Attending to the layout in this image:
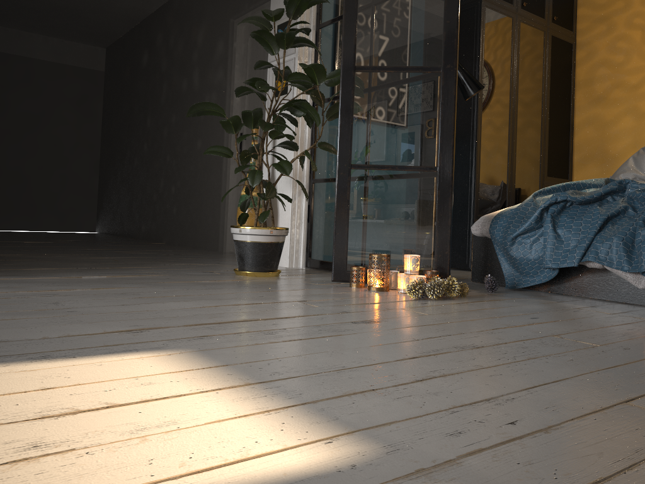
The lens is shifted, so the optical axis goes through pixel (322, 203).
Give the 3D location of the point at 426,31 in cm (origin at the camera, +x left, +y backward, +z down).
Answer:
(-58, -310, -96)

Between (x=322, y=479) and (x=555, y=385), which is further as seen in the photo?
(x=555, y=385)

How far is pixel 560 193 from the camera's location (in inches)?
119

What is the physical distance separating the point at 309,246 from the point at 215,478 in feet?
11.0

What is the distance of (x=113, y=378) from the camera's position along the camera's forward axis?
1162 millimetres

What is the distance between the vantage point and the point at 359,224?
123 inches

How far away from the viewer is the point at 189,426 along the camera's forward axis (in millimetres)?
920

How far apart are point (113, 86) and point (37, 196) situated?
6.69 ft

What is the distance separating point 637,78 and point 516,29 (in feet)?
3.87

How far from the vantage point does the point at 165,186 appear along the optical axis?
6.68m

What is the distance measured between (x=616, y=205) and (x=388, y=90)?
4.41 feet

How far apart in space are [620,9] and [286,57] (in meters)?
3.12

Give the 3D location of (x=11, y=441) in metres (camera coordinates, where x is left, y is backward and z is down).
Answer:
(0.46, -0.83, 0.35)

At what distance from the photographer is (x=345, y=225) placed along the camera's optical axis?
10.2 ft

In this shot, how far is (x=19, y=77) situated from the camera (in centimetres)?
835

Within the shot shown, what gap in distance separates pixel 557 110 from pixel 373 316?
151 inches

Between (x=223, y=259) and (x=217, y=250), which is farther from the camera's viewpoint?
(x=217, y=250)

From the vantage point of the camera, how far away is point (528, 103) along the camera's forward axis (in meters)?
4.83

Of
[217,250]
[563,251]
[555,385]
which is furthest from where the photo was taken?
[217,250]

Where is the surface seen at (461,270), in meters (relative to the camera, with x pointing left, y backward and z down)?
(-1.14, -4.56, 0.54)

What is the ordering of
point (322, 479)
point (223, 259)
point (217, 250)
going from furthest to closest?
point (217, 250) > point (223, 259) > point (322, 479)

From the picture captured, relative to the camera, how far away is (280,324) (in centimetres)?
185

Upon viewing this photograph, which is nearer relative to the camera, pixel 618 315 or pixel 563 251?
pixel 618 315
